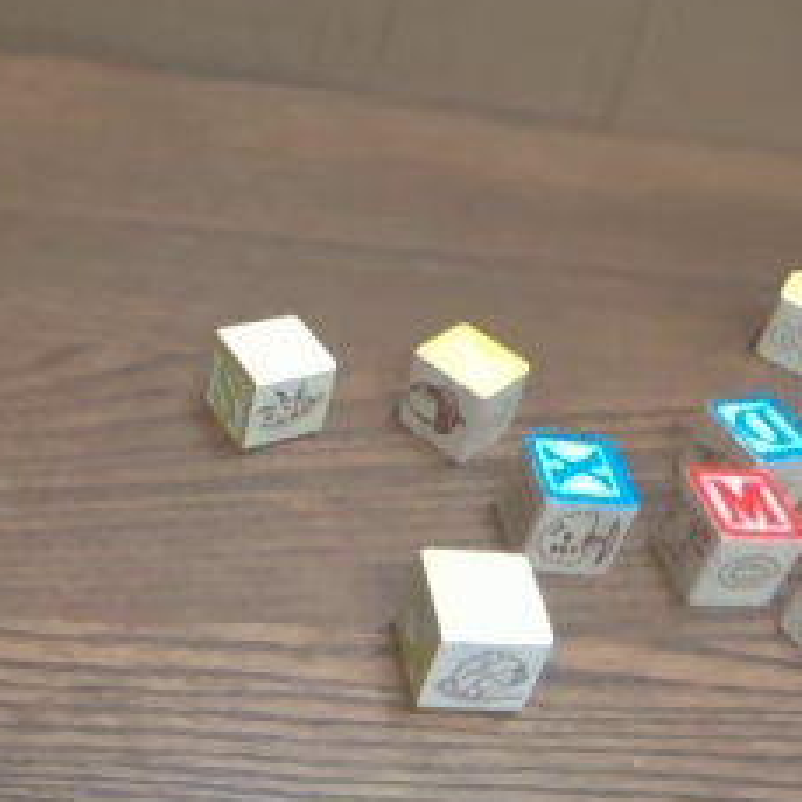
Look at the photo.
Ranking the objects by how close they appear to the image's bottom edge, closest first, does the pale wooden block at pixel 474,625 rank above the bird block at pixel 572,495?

Yes

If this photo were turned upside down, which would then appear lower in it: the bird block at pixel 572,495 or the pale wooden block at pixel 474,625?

The bird block

